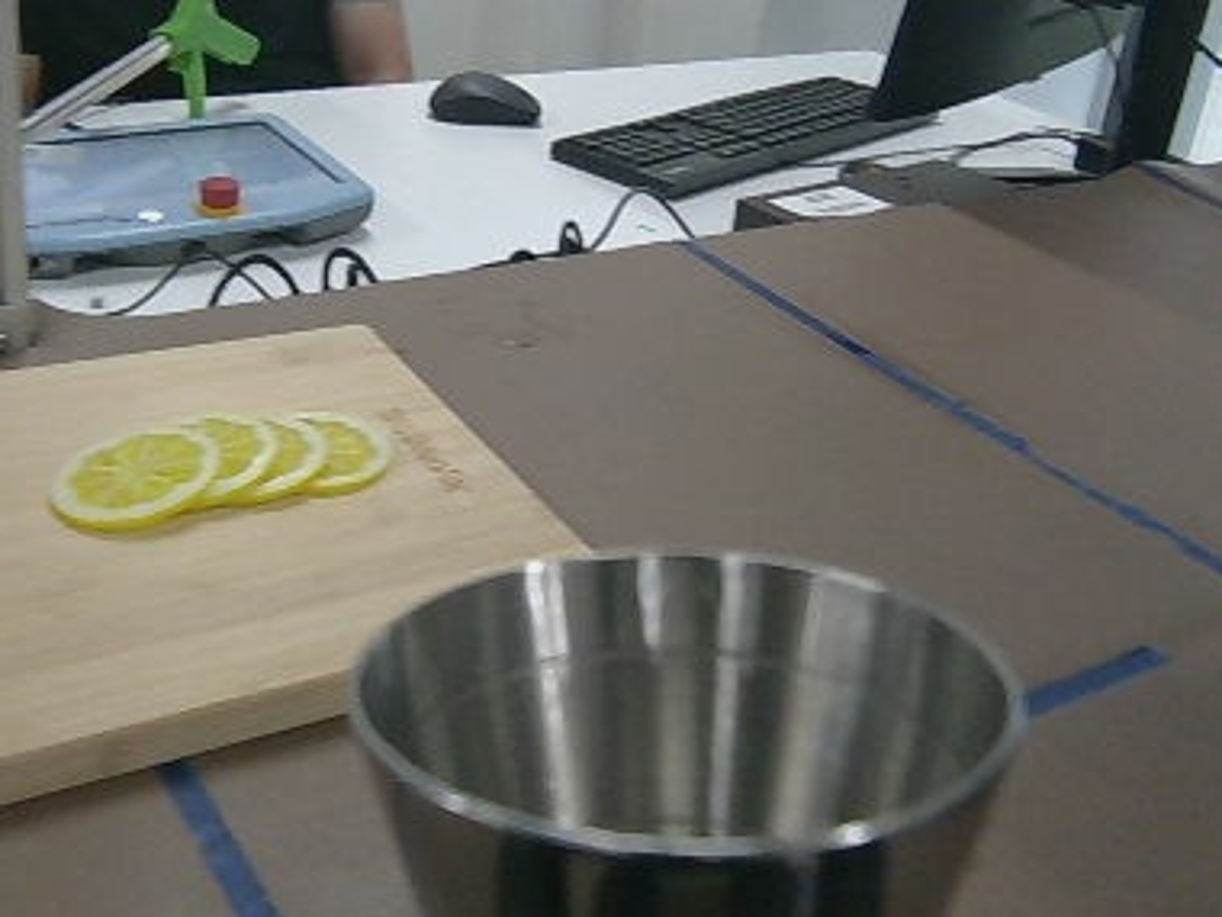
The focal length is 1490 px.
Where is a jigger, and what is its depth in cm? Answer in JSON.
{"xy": [686, 780], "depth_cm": 13.4}
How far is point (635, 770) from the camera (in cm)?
13.4
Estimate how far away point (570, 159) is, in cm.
130.9
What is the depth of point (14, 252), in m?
0.63
